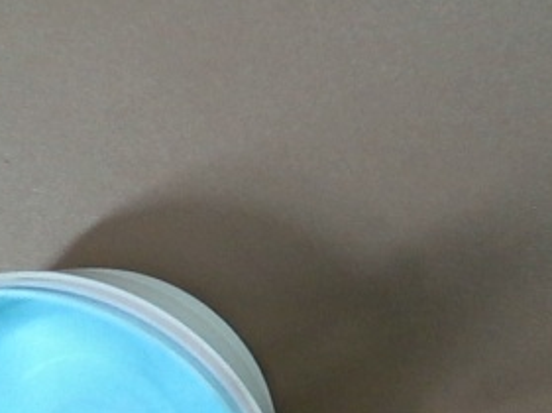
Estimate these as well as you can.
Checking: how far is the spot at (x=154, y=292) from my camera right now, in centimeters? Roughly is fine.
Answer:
19 centimetres
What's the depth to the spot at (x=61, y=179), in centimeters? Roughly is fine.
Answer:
21 centimetres
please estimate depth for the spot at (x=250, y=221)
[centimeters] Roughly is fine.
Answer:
20 centimetres
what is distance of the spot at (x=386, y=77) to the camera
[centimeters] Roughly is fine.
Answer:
19 centimetres
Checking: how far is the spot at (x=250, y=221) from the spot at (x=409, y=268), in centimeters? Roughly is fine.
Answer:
4 centimetres
